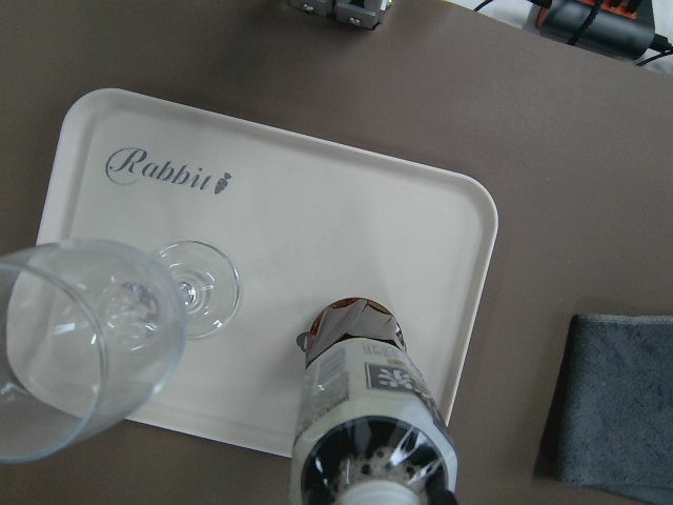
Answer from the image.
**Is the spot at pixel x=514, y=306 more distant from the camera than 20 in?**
no

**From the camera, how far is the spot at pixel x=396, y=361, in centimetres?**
Its depth is about 21.8 cm.

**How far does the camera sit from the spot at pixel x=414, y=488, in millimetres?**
That's 154 mm.

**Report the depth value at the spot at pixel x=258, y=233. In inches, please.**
I'd estimate 13.7 in.

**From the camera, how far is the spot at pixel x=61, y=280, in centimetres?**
16.1 cm, roughly.

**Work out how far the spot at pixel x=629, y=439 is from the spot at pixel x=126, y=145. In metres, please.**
It's about 0.415 m.

